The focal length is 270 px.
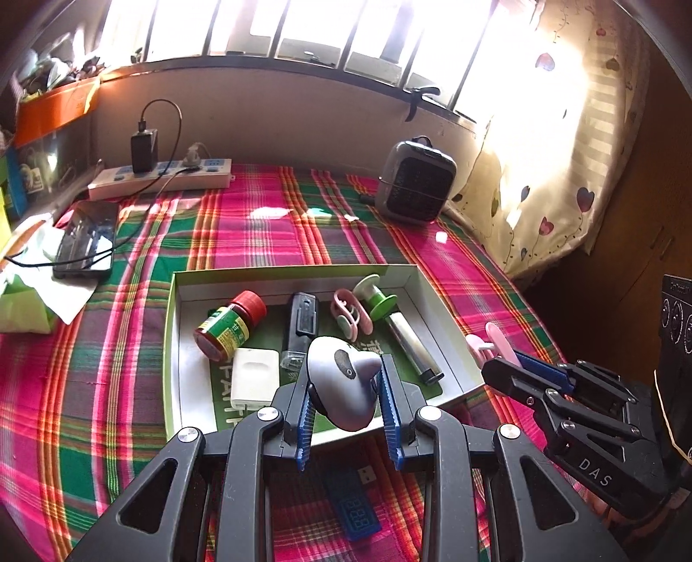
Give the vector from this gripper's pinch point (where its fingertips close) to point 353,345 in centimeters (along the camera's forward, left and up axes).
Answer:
(9.7, -0.8, -1.0)

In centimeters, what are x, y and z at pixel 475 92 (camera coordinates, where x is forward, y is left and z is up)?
(45.8, -32.0, 49.6)

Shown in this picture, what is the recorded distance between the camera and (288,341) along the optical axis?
0.626 ft

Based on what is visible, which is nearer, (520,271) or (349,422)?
(349,422)

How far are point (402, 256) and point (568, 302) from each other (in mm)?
846

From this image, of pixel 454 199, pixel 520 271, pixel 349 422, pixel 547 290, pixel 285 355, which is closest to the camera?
pixel 349 422

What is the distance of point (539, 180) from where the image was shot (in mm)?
482

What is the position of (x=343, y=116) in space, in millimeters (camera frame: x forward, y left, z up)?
(458, 3, 363)

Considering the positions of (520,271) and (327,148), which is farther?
(520,271)

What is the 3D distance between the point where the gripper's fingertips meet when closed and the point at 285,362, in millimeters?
71

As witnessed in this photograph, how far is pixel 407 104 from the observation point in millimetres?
461

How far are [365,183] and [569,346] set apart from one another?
3.101ft

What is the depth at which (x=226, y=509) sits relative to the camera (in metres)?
0.040

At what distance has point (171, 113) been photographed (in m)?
0.350

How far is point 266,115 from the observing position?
0.420 m

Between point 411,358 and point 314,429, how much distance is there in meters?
0.106

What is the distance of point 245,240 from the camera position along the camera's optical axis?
287mm

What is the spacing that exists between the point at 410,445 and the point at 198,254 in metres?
0.267

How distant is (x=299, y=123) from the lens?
0.450 meters

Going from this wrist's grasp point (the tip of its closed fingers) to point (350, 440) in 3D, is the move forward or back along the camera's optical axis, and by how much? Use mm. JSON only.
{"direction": "forward", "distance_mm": 23}

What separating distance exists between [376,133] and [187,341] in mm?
532

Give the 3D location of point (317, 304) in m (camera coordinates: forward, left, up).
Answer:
(0.226, 0.024, -0.009)

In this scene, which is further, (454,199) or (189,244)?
(454,199)

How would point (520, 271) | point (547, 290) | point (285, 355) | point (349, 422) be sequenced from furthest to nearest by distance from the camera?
point (547, 290) → point (520, 271) → point (285, 355) → point (349, 422)

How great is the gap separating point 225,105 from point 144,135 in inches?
7.48

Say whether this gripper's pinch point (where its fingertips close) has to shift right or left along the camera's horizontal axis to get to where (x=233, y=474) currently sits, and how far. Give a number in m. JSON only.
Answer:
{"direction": "left", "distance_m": 0.028}

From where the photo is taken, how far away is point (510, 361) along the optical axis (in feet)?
0.450
